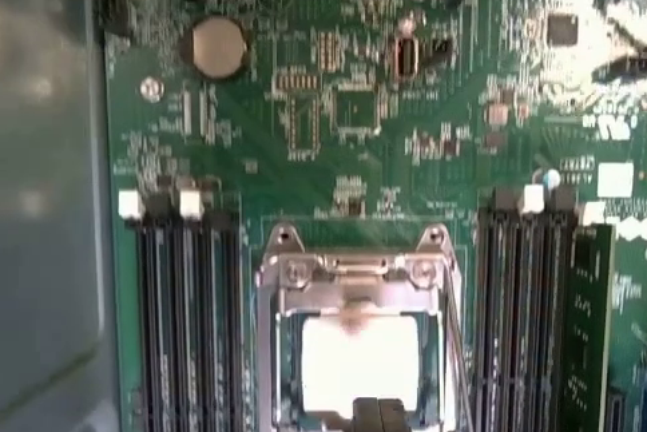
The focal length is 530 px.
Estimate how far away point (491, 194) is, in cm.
19.3
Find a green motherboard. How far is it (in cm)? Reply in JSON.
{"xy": [314, 99], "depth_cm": 18.8}
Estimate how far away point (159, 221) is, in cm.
17.8
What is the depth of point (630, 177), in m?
0.19
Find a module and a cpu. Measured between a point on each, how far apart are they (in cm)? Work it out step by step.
Module: pixel (580, 340), depth: about 18.2 cm
Cpu: pixel (360, 355), depth: about 19.1 cm
Difference across the image: about 7.7 cm
Depth difference = 19.1 - 18.2 = 0.9 cm
Distance = sqrt(difference across the image^2 + depth difference^2) = sqrt(7.7^2 + 0.9^2) = 7.8 cm
